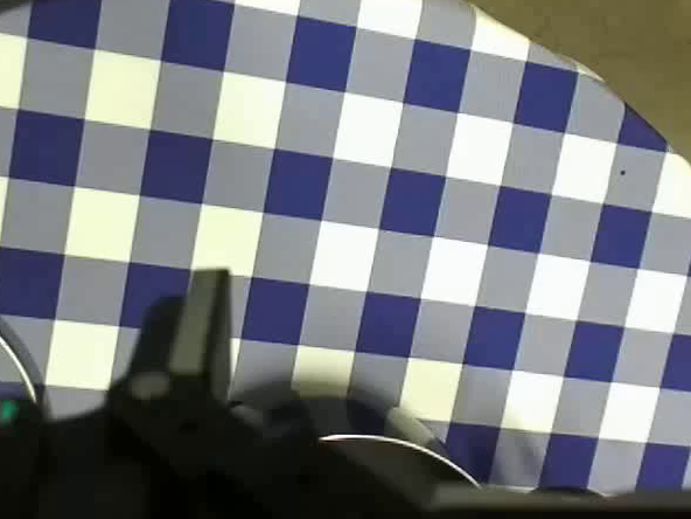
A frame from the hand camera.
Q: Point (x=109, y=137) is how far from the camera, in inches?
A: ~20.7 inches.
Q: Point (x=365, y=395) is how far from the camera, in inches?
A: ~23.8 inches.
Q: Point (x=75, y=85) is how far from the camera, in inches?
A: ~20.2 inches.
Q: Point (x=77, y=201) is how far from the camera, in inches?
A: ~20.9 inches.
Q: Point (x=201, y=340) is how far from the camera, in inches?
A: ~5.0 inches.
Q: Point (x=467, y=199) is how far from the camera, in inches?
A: ~23.2 inches.
